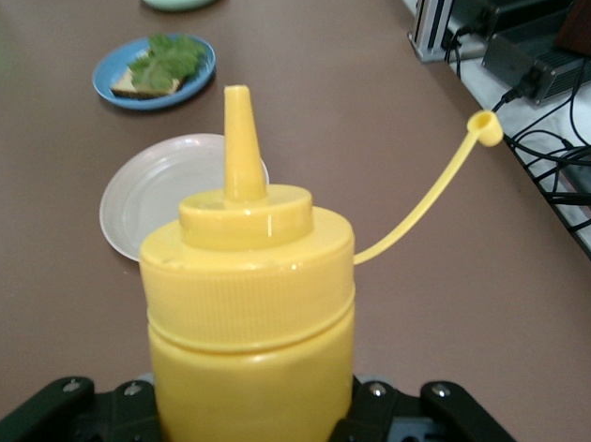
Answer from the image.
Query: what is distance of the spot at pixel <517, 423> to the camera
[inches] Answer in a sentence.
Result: The distance from the camera to the spot at pixel <517, 423> is 11.3 inches.
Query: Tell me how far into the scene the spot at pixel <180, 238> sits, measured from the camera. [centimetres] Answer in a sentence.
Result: The spot at pixel <180, 238> has a depth from the camera of 8.5 centimetres.
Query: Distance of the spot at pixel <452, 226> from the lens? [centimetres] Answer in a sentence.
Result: From the lens, the spot at pixel <452, 226> is about 40.1 centimetres away.
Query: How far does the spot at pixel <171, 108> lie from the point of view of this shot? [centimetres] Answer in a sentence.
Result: The spot at pixel <171, 108> sits 55.9 centimetres from the camera.
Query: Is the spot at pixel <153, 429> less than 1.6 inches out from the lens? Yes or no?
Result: no
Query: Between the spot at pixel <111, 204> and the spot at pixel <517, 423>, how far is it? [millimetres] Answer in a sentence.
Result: A straight line from the spot at pixel <517, 423> to the spot at pixel <111, 204> would be 457 millimetres long.
